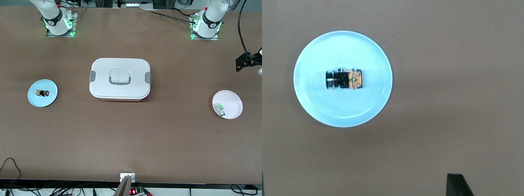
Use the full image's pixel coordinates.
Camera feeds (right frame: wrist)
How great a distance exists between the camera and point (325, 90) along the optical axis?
1.951 ft

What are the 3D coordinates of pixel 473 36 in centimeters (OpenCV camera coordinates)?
(15.6, -12.0, 60.4)

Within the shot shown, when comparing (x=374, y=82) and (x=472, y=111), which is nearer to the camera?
(x=374, y=82)

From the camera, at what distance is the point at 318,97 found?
1.956 feet

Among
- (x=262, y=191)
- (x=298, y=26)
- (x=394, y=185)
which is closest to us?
(x=262, y=191)

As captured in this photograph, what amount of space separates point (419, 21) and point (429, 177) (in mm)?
321

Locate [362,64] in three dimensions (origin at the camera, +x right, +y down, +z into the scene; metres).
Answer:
(-0.059, -0.066, 0.588)

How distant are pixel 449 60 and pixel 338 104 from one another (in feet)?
0.76

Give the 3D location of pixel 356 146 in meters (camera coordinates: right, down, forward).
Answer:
(-0.073, 0.096, 0.634)

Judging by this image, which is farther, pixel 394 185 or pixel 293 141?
pixel 394 185

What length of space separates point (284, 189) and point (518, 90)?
1.688ft

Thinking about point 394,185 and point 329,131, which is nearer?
point 329,131

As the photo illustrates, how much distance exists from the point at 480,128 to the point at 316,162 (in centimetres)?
33.8

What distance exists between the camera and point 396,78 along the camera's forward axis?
1.996 ft

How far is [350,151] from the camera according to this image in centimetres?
63.5

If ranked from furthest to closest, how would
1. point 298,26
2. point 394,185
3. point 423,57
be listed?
point 394,185 > point 423,57 > point 298,26

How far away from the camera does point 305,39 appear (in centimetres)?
57.4

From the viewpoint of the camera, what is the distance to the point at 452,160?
66.0 cm

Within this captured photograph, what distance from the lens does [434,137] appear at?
644 millimetres

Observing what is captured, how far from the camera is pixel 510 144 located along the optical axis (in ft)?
2.18

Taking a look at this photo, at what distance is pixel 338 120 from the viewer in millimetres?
604

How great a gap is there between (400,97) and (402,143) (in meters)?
0.10

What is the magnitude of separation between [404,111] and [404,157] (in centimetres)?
9.6
